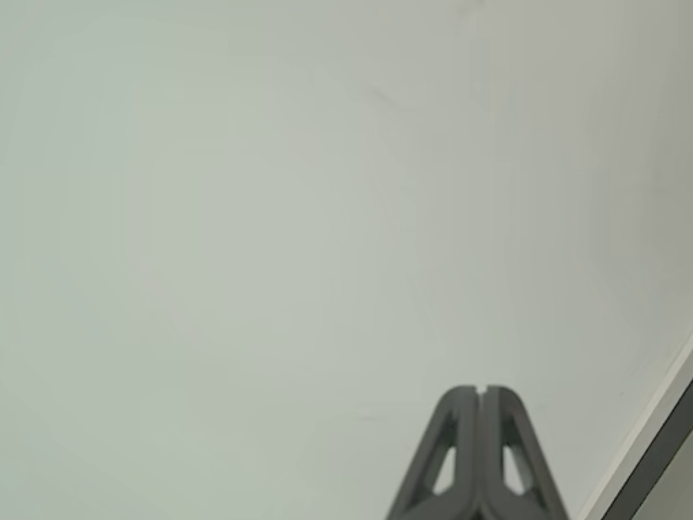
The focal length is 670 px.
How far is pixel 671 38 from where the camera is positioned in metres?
0.59

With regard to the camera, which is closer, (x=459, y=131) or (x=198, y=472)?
(x=459, y=131)

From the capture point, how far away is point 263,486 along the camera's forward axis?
79.0 centimetres

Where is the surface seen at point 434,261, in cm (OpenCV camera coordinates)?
(8.6, 0.1, 67.8)

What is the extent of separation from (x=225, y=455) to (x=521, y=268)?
39.3 centimetres

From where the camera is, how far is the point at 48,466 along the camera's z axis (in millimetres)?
789

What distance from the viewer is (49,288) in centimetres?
71.0

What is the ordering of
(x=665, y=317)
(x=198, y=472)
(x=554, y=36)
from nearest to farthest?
1. (x=554, y=36)
2. (x=665, y=317)
3. (x=198, y=472)

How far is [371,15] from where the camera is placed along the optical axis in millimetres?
604

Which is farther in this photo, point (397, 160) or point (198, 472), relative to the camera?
point (198, 472)

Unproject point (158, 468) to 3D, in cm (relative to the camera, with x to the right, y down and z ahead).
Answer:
(-21.1, 23.6, 78.3)

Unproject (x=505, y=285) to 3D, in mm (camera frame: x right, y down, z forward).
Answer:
(161, 25, 684)

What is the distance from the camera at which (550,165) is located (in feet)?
2.09

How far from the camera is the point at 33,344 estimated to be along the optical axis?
2.407ft

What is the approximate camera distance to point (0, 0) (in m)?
0.62

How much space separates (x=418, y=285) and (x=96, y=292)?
31.0 centimetres

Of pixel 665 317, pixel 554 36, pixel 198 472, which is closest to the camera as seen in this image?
pixel 554 36

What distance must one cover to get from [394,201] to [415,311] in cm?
11.8

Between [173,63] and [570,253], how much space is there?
398 millimetres

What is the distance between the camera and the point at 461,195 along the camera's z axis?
653 millimetres

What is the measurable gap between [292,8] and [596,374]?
0.47 meters

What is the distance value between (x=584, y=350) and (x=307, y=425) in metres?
0.32

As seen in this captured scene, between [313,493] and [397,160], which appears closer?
[397,160]
